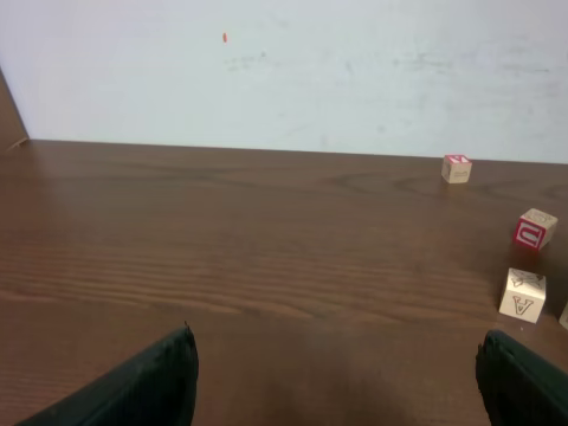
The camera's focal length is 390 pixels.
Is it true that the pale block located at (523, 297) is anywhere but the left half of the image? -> Yes
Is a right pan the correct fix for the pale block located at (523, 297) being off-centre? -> Yes
